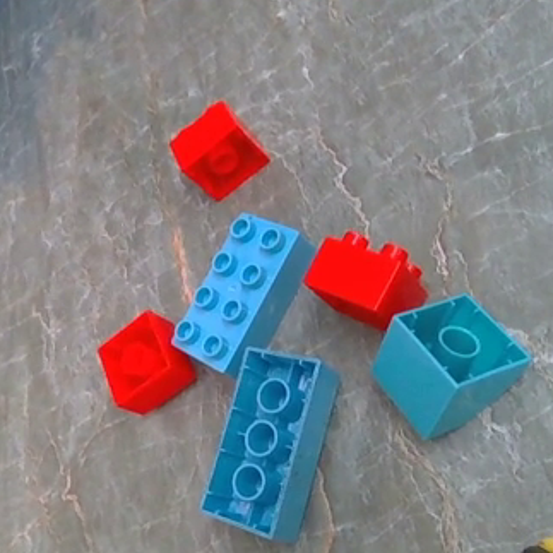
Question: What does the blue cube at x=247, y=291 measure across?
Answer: 1.4in

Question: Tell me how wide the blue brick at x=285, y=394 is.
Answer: 1.4in

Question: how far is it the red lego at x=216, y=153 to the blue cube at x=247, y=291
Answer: 2.7in

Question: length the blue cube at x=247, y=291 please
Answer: 2.4in

